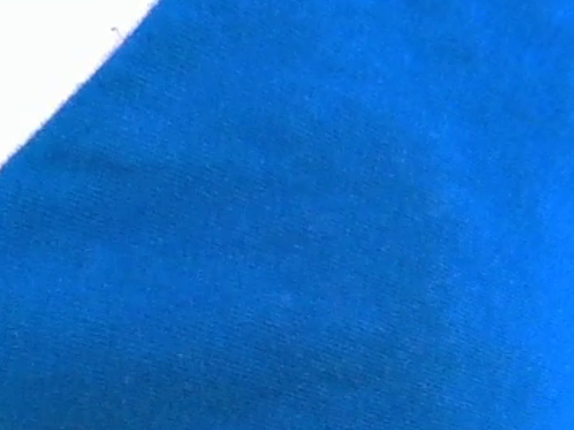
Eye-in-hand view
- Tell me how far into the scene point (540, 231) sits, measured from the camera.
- That's 107 mm.
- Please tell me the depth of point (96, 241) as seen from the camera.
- It's 88 mm away.
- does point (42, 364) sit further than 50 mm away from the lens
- Yes.
